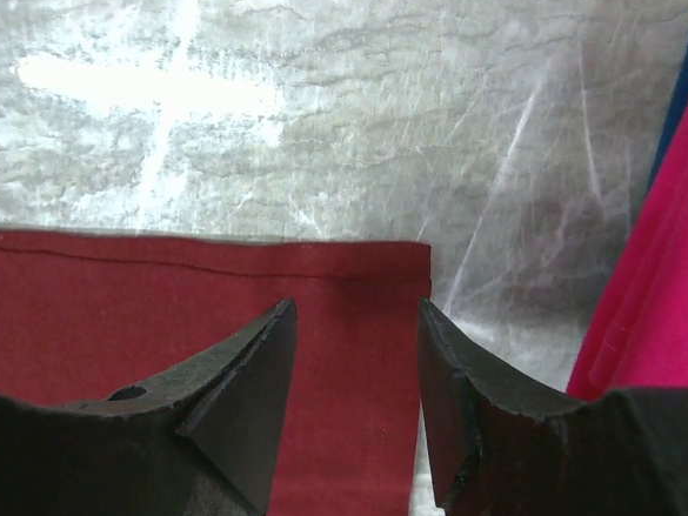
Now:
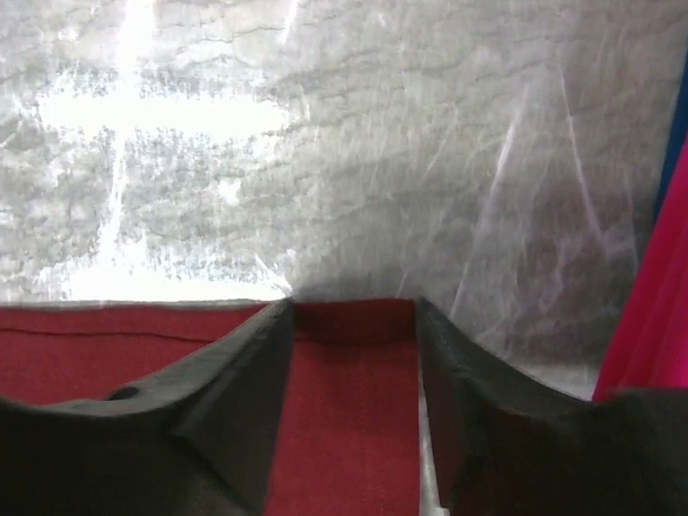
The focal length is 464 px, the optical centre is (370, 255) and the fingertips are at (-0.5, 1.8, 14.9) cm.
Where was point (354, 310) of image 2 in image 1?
[375, 252]
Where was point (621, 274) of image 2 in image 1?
[615, 236]
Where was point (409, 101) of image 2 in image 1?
[445, 64]
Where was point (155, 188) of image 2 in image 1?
[202, 126]
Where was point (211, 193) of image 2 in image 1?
[254, 134]
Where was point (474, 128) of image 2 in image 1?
[499, 94]
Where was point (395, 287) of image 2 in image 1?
[415, 233]
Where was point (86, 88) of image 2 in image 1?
[147, 25]
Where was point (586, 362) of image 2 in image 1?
[577, 316]
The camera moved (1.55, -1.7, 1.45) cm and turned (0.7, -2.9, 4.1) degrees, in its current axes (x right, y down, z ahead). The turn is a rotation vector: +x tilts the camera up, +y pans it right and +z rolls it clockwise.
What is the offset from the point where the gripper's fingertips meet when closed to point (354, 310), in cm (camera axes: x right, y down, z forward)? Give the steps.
In image 1: (375, 252)
Lens distortion: small
With the camera's turn undone = (375, 252) rotated by (-0.7, 2.9, -4.1) degrees = (398, 256)
Parallax in y = 256 - 310 = -54 px
Pixels from centre = 256 - 255 = 1 px
Depth = (focal length * move down - pixels from centre * move ahead) / parallax = (464 * (-1.7) - 1 * 1.45) / (-54) = (-788.8 - 1.45) / (-54) = -790.25 / (-54) = 14.6 cm
Right of the camera = (x - centre x) * depth / focal length = (354 - 370) * 14.6 / 464 = -0.5 cm
Down from the camera = (y - centre y) * depth / focal length = (310 - 255) * 14.6 / 464 = 1.7 cm
From the fingertips = (right, down, depth) - fingertips = (-0.5, 1.7, 14.6) - (-0.5, 1.8, 14.9) = (0.0, -0.1, -0.3) cm
Is that point where the fingertips would close? yes
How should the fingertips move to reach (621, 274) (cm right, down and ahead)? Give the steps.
In image 1: (615, 236)
Lens distortion: small
With the camera's turn undone = (615, 236) rotated by (-0.7, 2.9, -4.1) degrees = (644, 222)
Parallax in y = 222 - 274 = -52 px
Pixels from centre = 222 - 255 = -33 px
Depth = (focal length * move down - pixels from centre * move ahead) / parallax = (464 * (-1.7) - (-33) * 1.45) / (-52) = (-788.8 - (-47.85)) / (-52) = -740.95 / (-52) = 14.2 cm
Right of the camera = (x - centre x) * depth / focal length = (621 - 370) * 14.2 / 464 = 7.7 cm
Down from the camera = (y - centre y) * depth / focal length = (274 - 255) * 14.2 / 464 = 0.6 cm
From the fingertips = (right, down, depth) - fingertips = (7.7, 0.6, 14.2) - (-0.5, 1.8, 14.9) = (8.2, -1.2, -0.7) cm
Is that point where the fingertips would close? no
